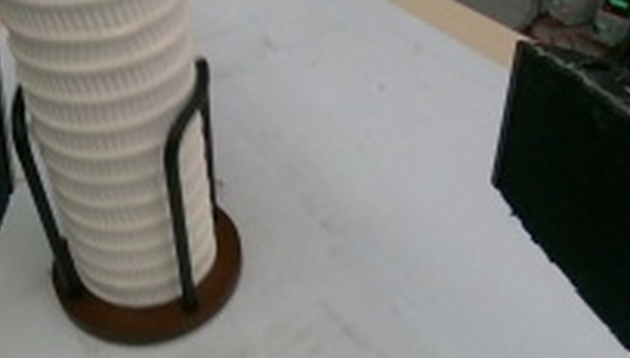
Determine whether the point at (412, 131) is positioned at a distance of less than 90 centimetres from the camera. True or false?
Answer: True
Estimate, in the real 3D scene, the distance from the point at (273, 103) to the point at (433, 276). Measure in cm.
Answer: 18.5 centimetres
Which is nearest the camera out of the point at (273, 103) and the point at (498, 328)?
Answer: The point at (498, 328)
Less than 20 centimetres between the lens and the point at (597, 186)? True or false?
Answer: True
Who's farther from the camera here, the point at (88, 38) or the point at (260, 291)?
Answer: The point at (260, 291)
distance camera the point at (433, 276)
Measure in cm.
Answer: 38.4 centimetres
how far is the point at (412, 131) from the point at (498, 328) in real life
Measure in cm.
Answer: 16.1 centimetres
